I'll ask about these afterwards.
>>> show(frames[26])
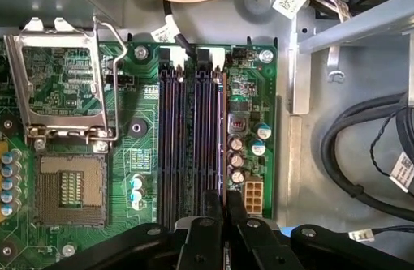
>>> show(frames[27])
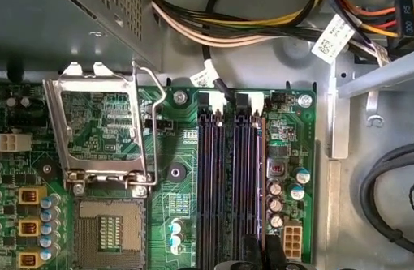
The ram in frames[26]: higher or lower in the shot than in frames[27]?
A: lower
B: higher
B: higher

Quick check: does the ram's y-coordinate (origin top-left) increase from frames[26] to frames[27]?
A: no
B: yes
B: yes

